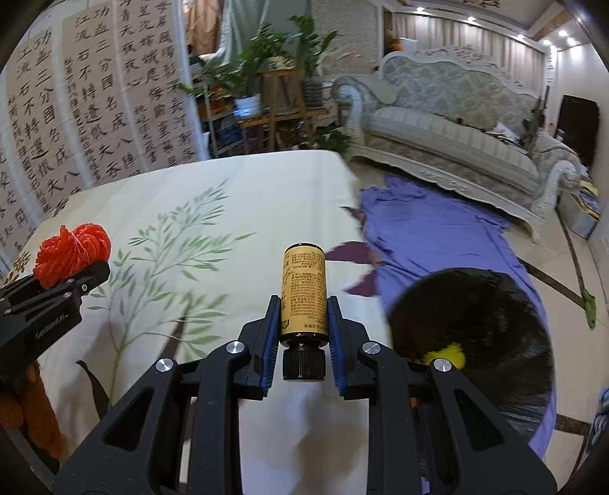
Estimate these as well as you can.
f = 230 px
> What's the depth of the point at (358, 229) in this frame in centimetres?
23.1 centimetres
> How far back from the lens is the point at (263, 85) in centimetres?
117.4 centimetres
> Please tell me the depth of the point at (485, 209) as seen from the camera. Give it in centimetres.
122.8 centimetres
